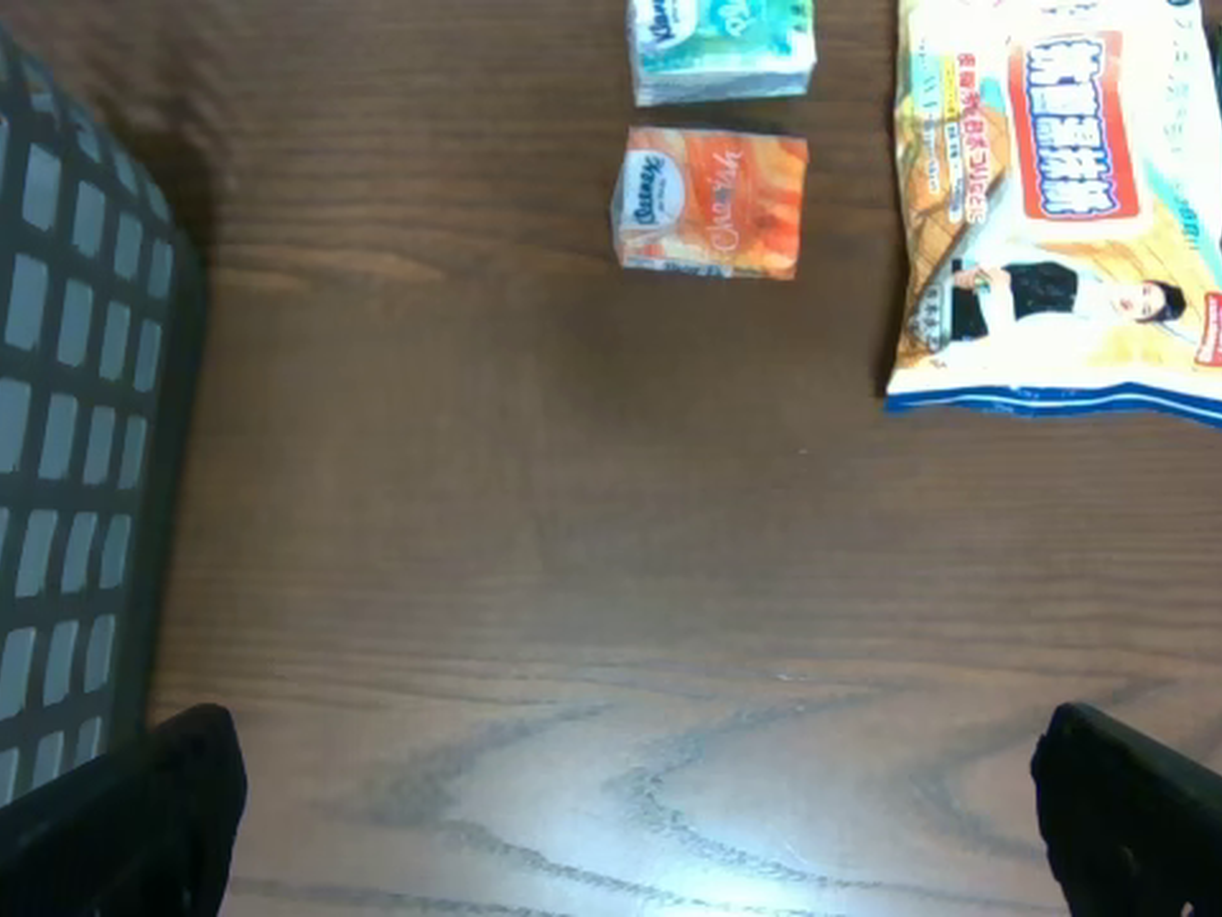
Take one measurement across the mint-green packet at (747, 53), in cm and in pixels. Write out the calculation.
Real size ≈ 7.3 cm
Endpoints: (632, 53), (815, 53)
Size in pixels = 815 - 632 = 183 px
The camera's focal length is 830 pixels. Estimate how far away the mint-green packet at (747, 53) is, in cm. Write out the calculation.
Depth = focal length * real size / size in pixels = 830 * 7.3 / 183 = 33.1 cm
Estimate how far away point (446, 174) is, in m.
0.36
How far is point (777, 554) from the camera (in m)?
0.34
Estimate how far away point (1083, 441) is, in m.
0.33
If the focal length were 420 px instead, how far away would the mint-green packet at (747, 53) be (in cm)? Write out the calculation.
Depth = focal length * real size / size in pixels = 420 * 7.3 / 183 = 16.8 cm
